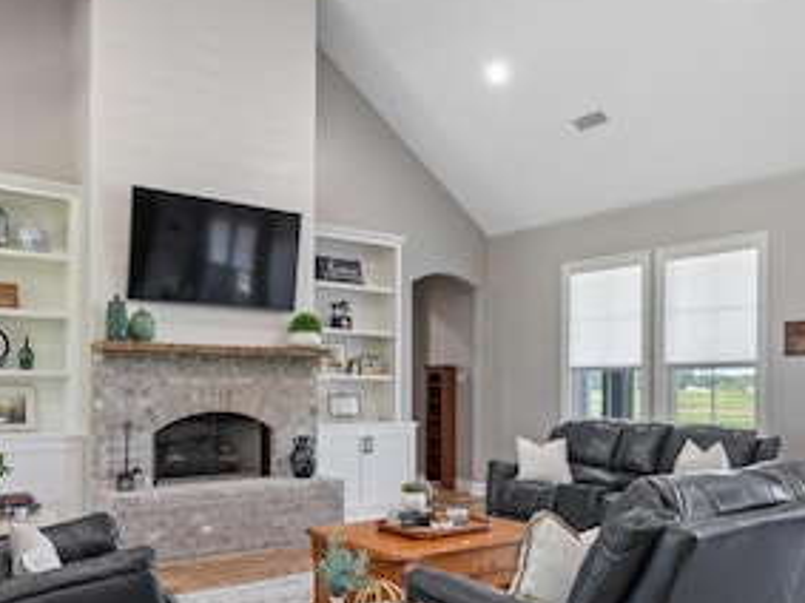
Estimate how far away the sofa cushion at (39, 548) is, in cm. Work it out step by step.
Opposite edges: (10, 558), (61, 558)
Physical size ≈ 18.2 cm
Apparent size = 61 − 10 = 51 px
Focal length ≈ 800 px
Depth = focal length × physical size ÷ apparent size = 800 × 18.2 ÷ 51 = 285.5 cm
